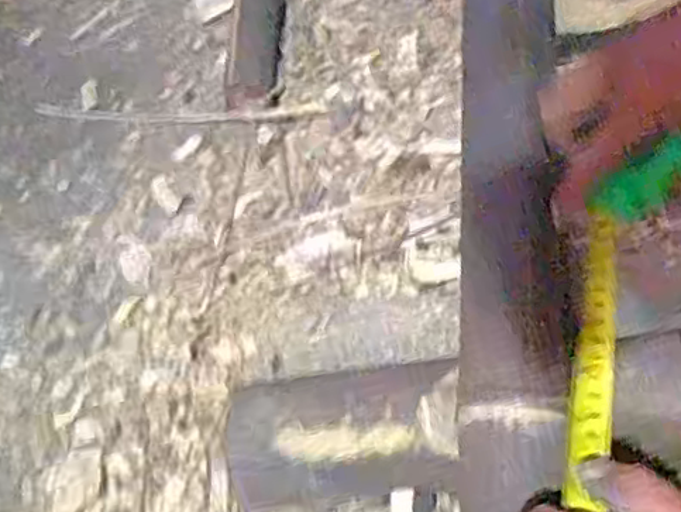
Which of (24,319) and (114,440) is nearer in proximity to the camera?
(114,440)

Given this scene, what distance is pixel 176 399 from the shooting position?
0.614 metres

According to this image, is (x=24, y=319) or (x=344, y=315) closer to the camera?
(x=344, y=315)

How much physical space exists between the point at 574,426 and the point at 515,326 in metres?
0.069

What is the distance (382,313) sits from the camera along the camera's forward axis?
60.3cm

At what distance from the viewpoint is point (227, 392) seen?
24.12 inches

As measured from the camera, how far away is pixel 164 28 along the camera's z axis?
29.60 inches

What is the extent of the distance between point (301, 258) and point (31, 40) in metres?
0.372

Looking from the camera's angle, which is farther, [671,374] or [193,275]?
[193,275]

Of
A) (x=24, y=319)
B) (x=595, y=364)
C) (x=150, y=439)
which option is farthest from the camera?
(x=24, y=319)

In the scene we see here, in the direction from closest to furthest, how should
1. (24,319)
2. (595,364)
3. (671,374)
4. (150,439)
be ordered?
(595,364) → (671,374) → (150,439) → (24,319)

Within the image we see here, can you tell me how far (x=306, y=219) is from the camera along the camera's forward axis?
2.112 ft

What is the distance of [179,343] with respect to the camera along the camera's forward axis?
24.76 inches

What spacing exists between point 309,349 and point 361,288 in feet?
0.181

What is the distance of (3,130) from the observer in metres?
0.753

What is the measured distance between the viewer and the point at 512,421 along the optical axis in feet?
1.505

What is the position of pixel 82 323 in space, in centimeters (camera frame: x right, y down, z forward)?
(-18.4, 4.4, 65.9)

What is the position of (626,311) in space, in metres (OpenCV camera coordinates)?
(0.203, 0.039, 0.562)

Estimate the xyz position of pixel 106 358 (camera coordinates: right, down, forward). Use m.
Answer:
(-0.161, 0.068, 0.640)

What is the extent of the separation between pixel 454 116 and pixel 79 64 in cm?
36.0

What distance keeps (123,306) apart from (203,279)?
6.2 cm

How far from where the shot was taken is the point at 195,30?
746 mm

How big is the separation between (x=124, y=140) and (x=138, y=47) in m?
0.106
